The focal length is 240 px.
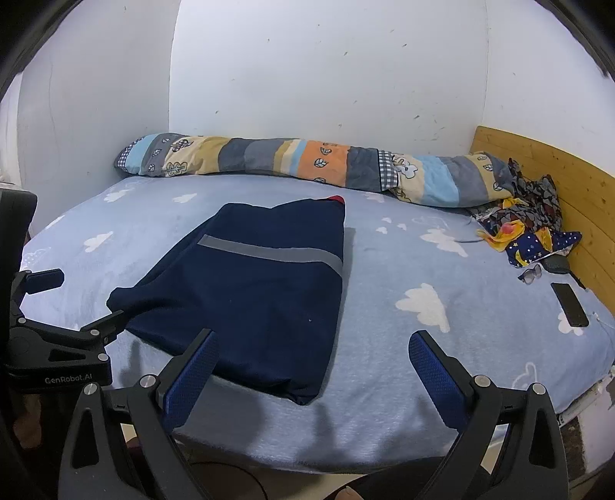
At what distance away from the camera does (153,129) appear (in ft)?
3.18

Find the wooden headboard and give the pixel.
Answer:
(560,183)

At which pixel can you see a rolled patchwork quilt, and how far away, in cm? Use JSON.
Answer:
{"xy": [308, 165], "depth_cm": 73.9}

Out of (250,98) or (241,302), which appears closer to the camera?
(241,302)

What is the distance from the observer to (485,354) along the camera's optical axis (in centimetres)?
24.4

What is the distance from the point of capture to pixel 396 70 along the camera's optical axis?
87.2 cm

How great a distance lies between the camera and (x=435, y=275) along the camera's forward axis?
384 millimetres

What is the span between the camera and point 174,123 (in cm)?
109.2

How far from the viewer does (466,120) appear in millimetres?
967

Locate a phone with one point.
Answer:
(571, 304)

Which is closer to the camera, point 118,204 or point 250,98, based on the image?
point 118,204

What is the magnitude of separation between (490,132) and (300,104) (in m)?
1.04

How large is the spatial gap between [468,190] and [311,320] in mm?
716

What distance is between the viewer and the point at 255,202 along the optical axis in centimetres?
59.2

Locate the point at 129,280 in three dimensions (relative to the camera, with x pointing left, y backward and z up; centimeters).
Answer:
(29.6, -30.2, -2.7)

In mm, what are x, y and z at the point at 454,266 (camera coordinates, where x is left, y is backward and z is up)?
(-286, -413, -6)

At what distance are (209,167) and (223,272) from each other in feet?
2.18

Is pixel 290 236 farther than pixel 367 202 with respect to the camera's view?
No

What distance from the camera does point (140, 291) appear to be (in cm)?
22.9

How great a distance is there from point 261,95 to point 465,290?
1.27m
